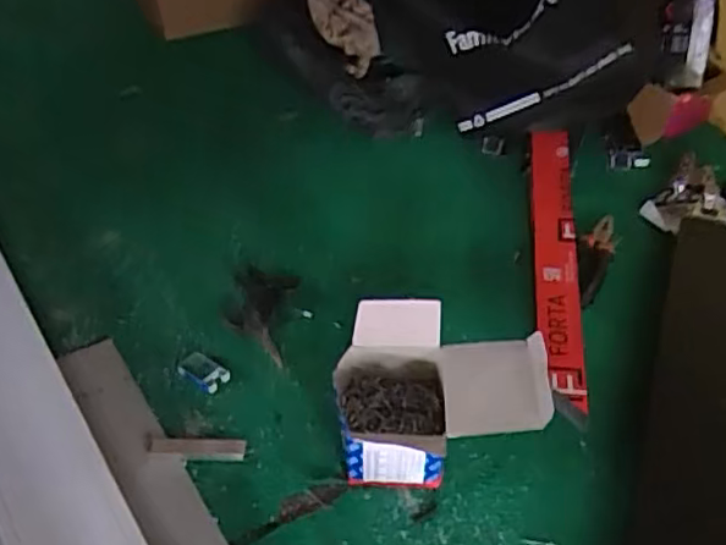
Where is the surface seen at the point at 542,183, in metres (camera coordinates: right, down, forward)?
(0.247, -0.117, 1.039)

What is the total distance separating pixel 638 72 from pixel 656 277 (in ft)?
0.89

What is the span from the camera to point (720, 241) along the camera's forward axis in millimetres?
991

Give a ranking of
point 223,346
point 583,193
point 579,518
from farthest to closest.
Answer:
point 583,193, point 223,346, point 579,518

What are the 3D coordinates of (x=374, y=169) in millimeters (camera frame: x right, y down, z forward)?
(23, -153, 1208)

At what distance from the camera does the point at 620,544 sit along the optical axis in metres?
0.69

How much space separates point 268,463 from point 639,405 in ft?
1.33

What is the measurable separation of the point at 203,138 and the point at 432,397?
0.83 metres

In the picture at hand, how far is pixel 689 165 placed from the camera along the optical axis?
3.649 ft

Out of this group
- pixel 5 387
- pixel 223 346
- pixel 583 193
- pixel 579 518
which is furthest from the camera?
pixel 583 193

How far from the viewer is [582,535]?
2.277ft

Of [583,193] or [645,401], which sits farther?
[583,193]

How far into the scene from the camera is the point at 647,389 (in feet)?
2.65

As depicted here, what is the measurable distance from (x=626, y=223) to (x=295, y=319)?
47.7 centimetres

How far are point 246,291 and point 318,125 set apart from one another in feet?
1.27

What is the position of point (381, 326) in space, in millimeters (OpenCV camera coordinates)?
(21, 57, 761)

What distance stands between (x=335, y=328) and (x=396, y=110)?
386mm

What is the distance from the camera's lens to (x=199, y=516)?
28.46 inches

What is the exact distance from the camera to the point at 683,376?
80.6 centimetres

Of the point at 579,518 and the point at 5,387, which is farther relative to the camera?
the point at 5,387

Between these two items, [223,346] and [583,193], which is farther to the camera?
[583,193]

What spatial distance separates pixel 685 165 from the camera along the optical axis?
43.92 inches

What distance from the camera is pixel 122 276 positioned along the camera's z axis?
0.95m
